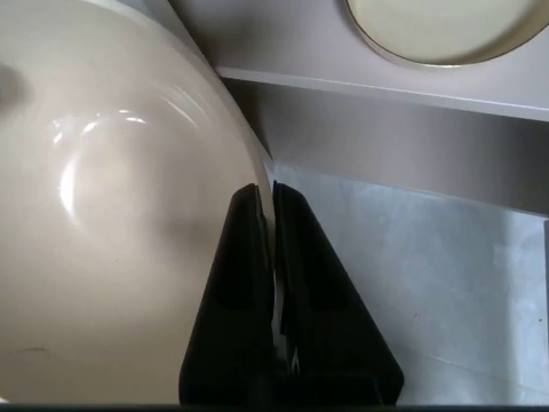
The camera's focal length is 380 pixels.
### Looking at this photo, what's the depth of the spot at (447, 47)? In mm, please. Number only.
280

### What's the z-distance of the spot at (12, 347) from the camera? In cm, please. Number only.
13.7

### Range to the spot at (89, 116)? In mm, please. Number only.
150

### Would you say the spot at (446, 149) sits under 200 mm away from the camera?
No

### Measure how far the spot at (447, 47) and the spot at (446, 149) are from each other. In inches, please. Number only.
10.2

